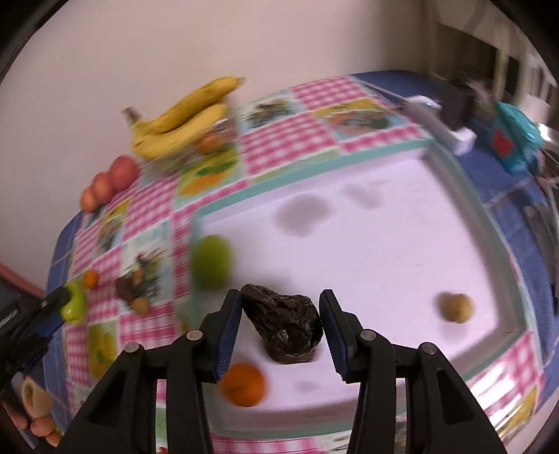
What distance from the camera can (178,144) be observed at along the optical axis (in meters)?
0.27

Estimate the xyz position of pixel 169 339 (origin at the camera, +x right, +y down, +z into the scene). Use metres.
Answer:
(-0.122, 0.111, 0.199)

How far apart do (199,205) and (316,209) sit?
151 mm

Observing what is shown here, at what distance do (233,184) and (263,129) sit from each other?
0.421 ft

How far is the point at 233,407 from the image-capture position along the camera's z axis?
149 mm

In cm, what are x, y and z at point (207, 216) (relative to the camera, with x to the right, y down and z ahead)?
(-8.1, -2.7, 23.2)

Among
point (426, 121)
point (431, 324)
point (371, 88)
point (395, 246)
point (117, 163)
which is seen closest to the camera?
point (431, 324)

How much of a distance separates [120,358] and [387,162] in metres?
0.27

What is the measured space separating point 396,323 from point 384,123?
9.97 inches

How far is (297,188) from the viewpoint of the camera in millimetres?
223

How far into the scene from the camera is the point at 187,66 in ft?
0.94

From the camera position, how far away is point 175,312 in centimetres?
21.2

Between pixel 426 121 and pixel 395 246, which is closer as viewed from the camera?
pixel 395 246

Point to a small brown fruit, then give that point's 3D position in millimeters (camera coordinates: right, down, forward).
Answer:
(456, 307), at (140, 53, 119)

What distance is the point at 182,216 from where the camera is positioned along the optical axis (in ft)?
0.88

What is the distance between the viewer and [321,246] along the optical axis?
195 millimetres

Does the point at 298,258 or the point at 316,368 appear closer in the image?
the point at 316,368

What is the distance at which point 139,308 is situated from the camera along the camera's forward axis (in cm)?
20.4
